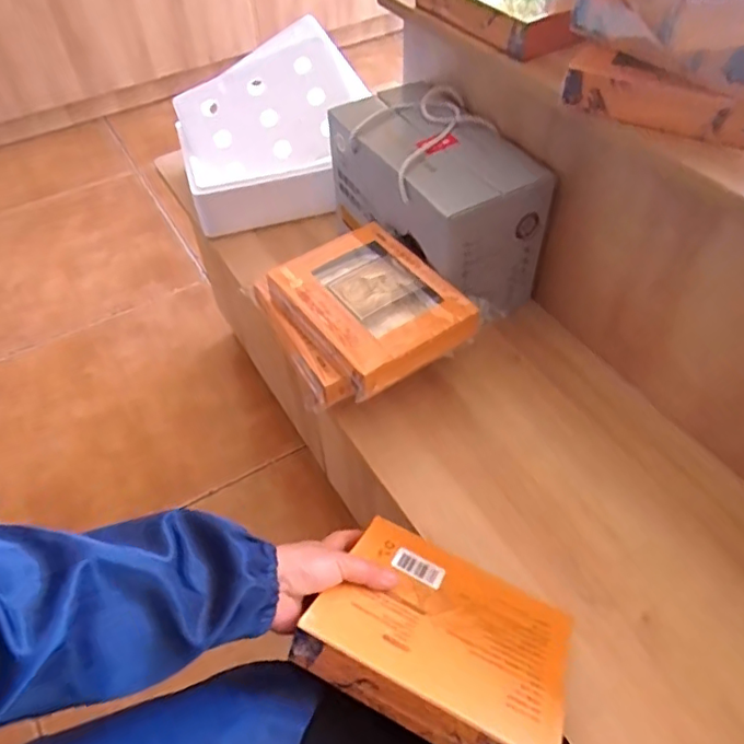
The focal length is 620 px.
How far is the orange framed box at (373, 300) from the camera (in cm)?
71.2
